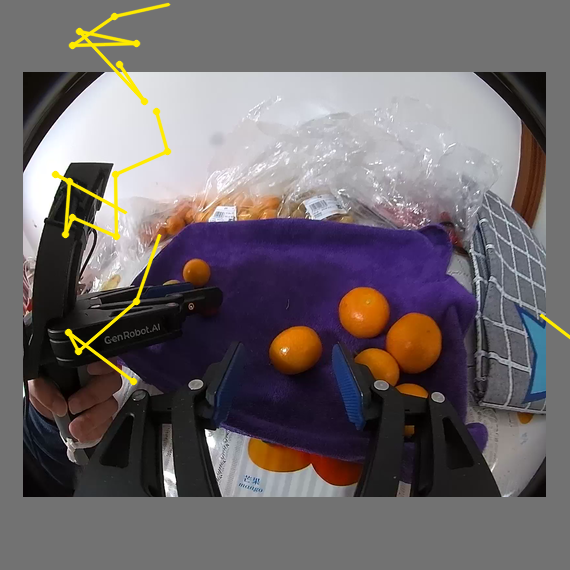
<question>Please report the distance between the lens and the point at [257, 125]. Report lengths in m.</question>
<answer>Estimated at 0.261 metres.</answer>
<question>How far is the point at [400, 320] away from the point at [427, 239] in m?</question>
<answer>It's about 0.118 metres.</answer>
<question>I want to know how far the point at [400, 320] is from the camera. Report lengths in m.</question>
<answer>Maybe 0.125 metres.</answer>
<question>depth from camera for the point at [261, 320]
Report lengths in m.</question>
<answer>Somewhere near 0.176 metres.</answer>
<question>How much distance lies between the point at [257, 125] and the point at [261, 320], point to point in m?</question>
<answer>Best guess: 0.330 metres.</answer>
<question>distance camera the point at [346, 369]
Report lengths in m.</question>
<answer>Somewhere near 0.094 metres.</answer>
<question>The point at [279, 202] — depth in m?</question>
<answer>That's 0.289 metres.</answer>
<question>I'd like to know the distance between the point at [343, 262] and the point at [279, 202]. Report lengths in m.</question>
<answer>That's roughly 0.152 metres.</answer>
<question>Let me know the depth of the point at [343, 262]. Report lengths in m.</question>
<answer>The point at [343, 262] sits about 0.209 metres away.</answer>
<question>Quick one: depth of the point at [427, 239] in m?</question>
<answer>Depth: 0.174 metres.</answer>
